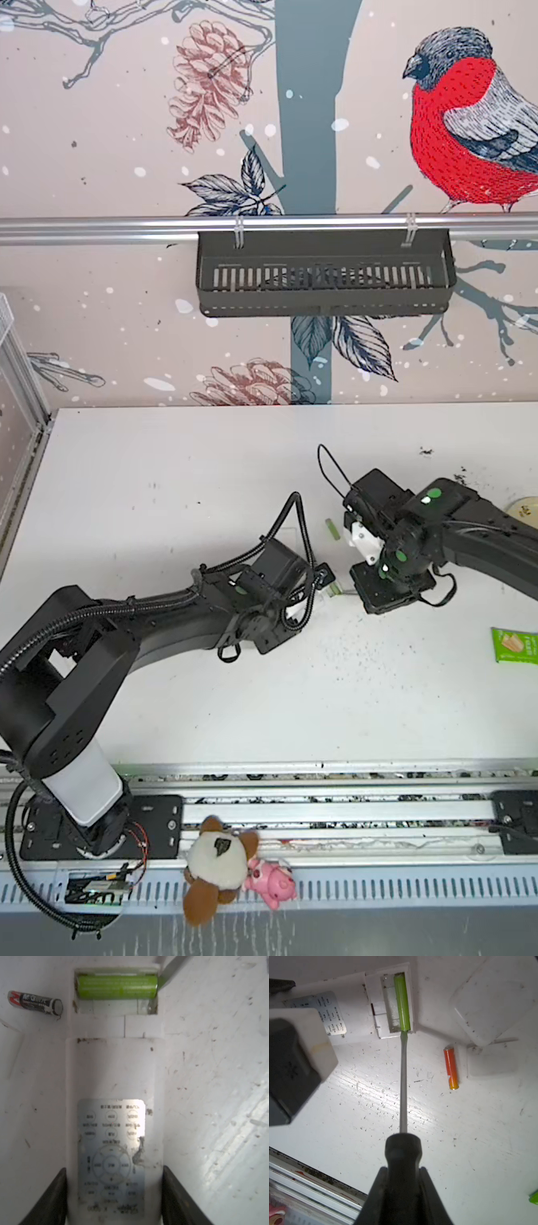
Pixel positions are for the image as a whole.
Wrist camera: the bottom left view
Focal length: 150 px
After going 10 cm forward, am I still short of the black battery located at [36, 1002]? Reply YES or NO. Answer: NO
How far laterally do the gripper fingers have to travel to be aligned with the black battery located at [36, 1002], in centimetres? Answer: Left 5.4 cm
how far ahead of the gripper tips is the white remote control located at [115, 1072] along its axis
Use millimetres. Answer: 11 mm
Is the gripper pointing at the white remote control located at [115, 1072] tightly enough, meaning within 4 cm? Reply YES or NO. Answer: NO
